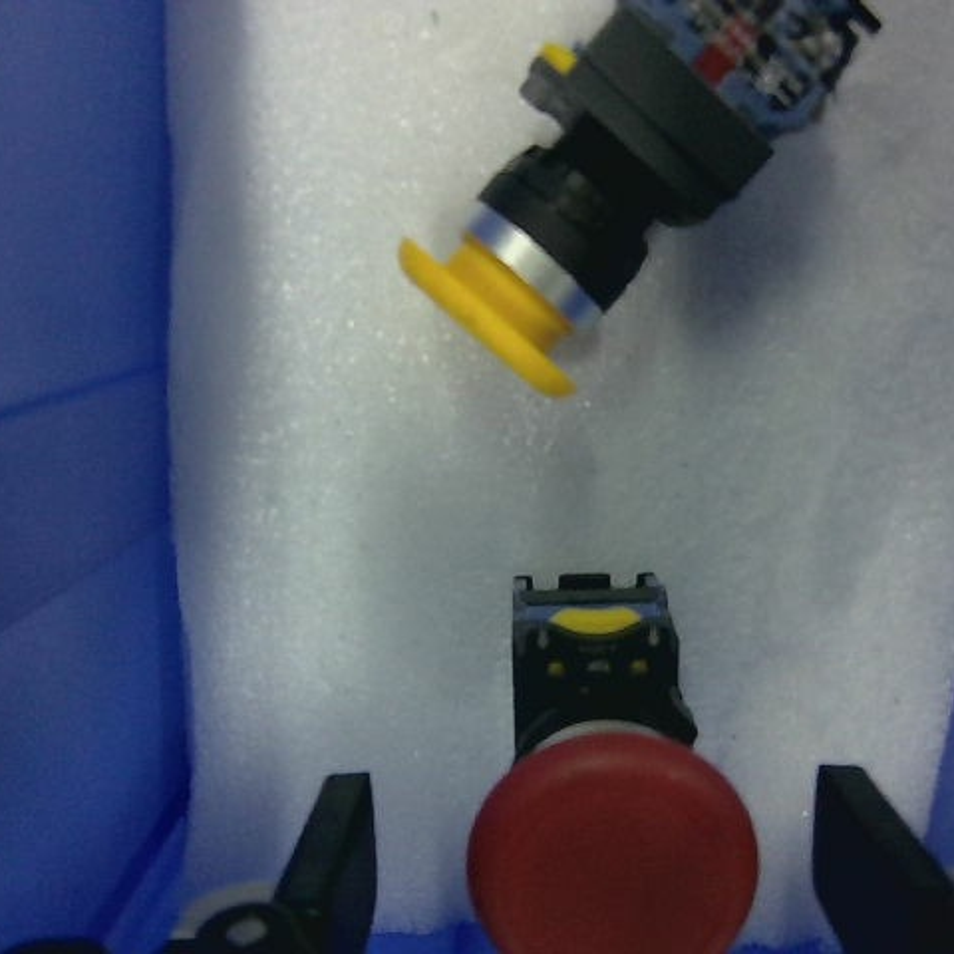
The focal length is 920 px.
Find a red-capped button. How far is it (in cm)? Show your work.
Pixel: (613, 845)
Endpoints: (470, 843), (756, 843)
Size in the image = 756 - 470 = 286 px
Physical size ~ 3.7 cm
Distance = focal length * physical size / size in the image = 920 * 3.7 / 286 = 11.9 cm
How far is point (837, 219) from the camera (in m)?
0.175
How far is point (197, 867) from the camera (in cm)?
20.3
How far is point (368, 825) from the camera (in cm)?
14.7
